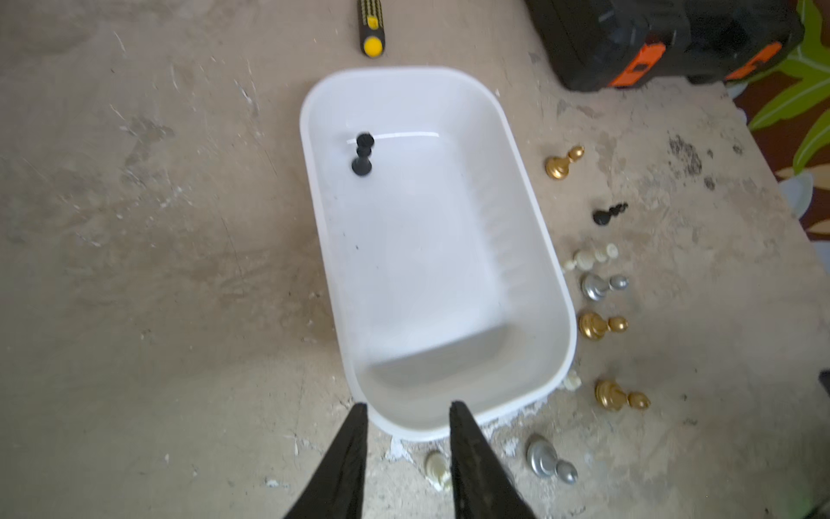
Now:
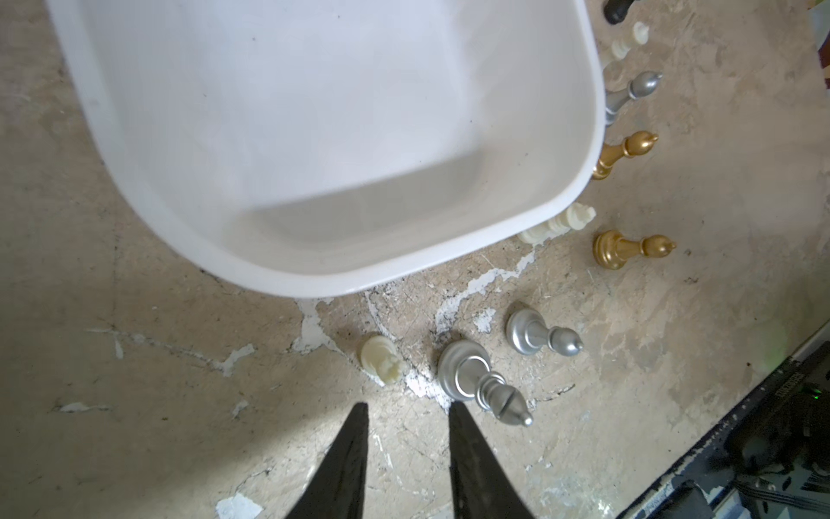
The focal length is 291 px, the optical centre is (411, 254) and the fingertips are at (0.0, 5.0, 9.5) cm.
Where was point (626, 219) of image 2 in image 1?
[622, 369]
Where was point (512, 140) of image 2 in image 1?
[525, 323]
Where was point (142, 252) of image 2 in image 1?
[313, 390]
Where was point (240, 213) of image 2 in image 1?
[364, 368]
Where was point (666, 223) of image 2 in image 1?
[660, 371]
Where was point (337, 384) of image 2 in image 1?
[410, 486]
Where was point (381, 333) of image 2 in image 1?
[439, 451]
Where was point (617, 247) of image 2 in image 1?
[612, 395]
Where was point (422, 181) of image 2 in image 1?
[467, 344]
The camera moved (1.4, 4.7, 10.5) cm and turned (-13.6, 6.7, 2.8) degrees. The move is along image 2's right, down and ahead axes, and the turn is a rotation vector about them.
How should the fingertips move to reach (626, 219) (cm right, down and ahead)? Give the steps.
Match in image 1: (622, 369)
Lens distortion: small, but non-square pixels can throw off triangulation
Depth ≈ 21.4 cm
Right of the camera ≈ 15.8 cm
Down from the camera ≈ -2.4 cm
Offset = (right, down, depth) − fingertips = (15.8, -2.4, 21.4) − (0.0, 5.0, 9.5) = (15.8, -7.4, 11.9) cm
Between the fingers? no
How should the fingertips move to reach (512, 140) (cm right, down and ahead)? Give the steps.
Match in image 1: (525, 323)
Lens distortion: small, but non-square pixels can throw off triangulation
Depth ≈ 15.1 cm
Right of the camera ≈ 5.2 cm
Down from the camera ≈ -5.5 cm
Offset = (right, down, depth) − fingertips = (5.2, -5.5, 15.1) − (0.0, 5.0, 9.5) = (5.2, -10.5, 5.6) cm
Between the fingers? no
